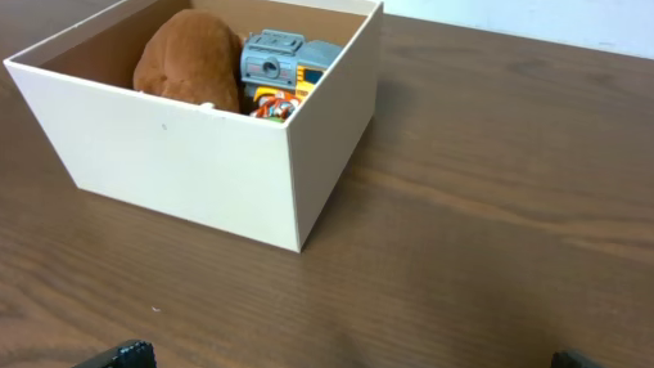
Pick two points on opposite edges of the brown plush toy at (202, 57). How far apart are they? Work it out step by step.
True span ≈ 7.0 cm
Endpoints: (147, 45), (238, 66)
Span in pixels = √((238 − 147)² + (66 − 45)²) = 93 px
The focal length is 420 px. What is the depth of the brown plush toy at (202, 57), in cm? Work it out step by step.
Distance = focal length × true span / span in pixels = 420 × 7.0 / 93 = 31.6 cm
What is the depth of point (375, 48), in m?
0.334
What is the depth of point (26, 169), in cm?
33.2
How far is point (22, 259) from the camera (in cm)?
27.3
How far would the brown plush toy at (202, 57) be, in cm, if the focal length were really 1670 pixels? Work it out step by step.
Distance = focal length × true span / span in pixels = 1670 × 7.0 / 93 = 125.7 cm
